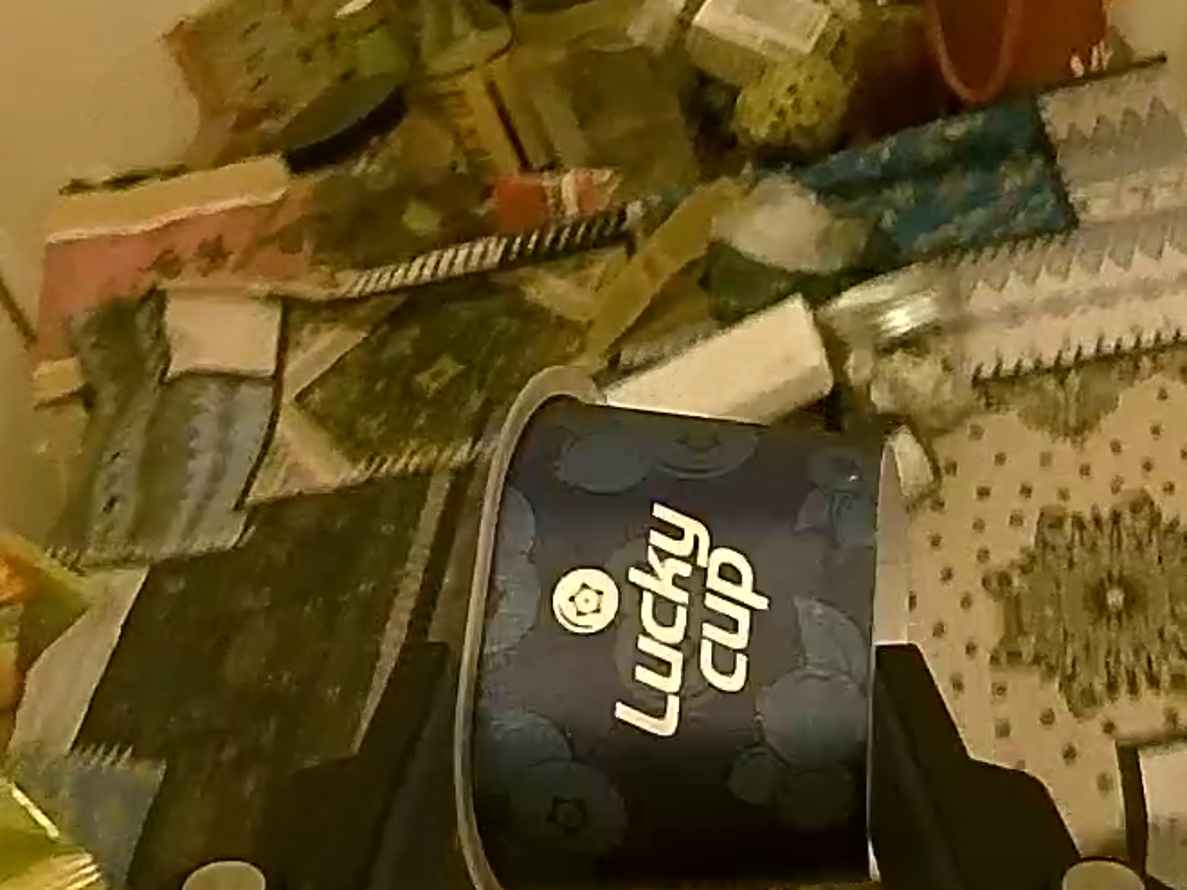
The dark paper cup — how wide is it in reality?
43 millimetres
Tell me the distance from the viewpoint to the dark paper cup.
120 millimetres
